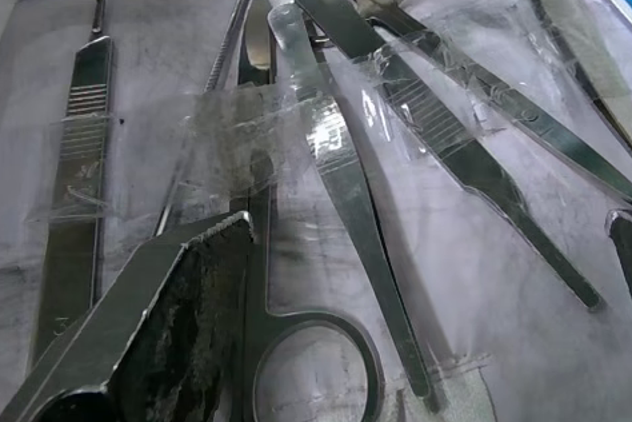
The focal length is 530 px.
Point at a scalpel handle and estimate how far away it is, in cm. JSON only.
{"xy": [80, 148], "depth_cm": 12.3}
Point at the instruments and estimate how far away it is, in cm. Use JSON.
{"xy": [354, 188], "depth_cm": 11.7}
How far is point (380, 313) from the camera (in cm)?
10.2
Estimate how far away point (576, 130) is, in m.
0.13
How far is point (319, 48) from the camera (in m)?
0.15
